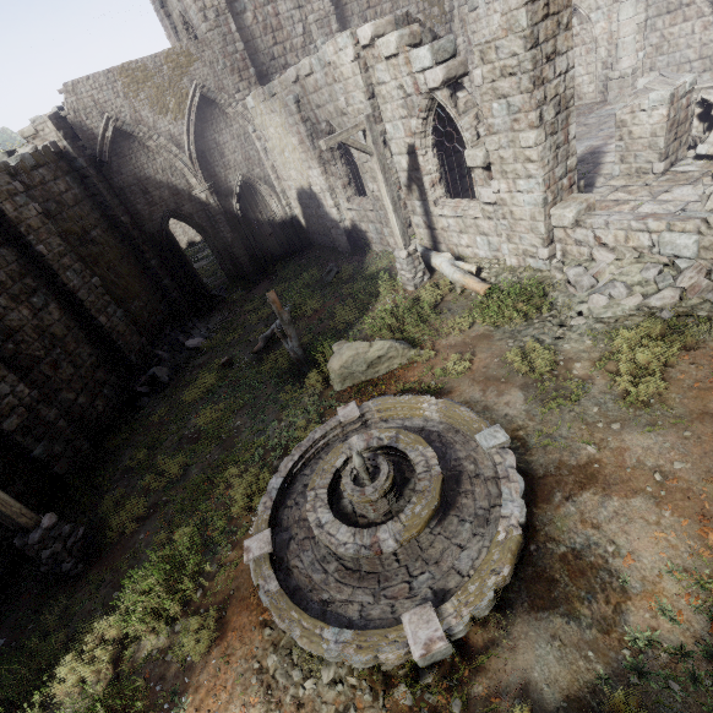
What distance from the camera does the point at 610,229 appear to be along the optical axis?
27.0 ft

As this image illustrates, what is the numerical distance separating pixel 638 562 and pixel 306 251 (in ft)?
64.6

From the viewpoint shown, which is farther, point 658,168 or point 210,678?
point 658,168

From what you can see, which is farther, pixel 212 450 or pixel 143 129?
pixel 143 129

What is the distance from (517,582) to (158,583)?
5.58 m

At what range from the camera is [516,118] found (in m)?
8.17

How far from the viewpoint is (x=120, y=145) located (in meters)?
16.3

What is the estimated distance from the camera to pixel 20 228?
11.7 m

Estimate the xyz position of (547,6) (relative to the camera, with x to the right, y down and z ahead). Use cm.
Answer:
(348, -638, 712)

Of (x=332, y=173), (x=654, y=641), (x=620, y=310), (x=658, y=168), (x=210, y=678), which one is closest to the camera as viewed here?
(x=654, y=641)

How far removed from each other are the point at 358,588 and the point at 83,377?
462 inches

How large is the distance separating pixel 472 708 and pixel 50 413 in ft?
38.4

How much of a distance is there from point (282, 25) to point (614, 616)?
24056mm

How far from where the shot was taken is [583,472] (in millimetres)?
5349

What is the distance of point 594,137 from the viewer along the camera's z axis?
15.5 m

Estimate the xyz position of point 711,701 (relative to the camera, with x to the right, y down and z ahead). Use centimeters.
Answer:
(313, 304, 340)

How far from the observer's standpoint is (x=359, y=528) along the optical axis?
5.23m

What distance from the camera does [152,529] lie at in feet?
26.5

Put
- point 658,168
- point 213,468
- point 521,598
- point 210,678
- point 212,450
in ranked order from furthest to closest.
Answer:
point 658,168, point 212,450, point 213,468, point 210,678, point 521,598

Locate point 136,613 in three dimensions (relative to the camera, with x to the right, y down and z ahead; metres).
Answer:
(-3.52, 4.12, 6.33)

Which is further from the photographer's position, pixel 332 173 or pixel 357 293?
pixel 332 173

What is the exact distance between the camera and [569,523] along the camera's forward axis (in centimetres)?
492

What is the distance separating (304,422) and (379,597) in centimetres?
437
